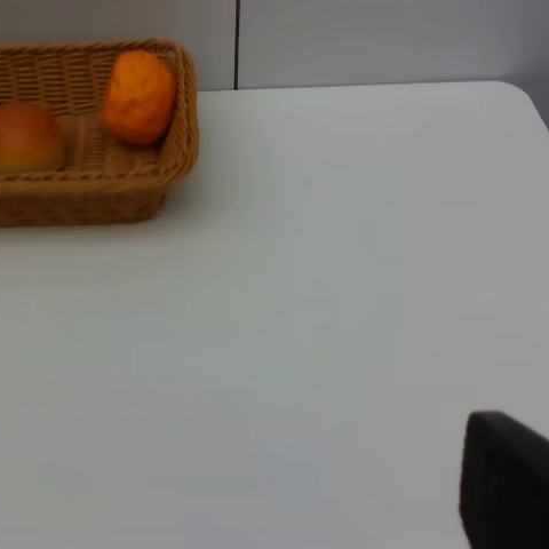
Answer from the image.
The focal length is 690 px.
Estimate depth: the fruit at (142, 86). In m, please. 0.544 metres
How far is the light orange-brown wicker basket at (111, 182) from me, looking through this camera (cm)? 48.0 centimetres
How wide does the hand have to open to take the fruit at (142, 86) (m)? 0.055 metres
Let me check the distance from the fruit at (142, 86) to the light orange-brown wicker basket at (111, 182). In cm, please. 10.7 centimetres
